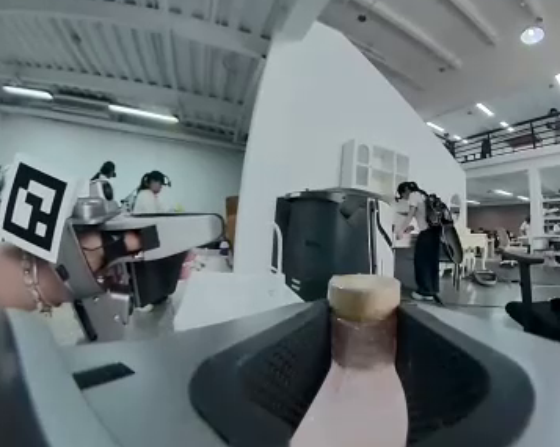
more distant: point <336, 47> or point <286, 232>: point <336, 47>
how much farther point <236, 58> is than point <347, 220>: 1.1 meters
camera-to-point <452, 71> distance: 4.9 meters
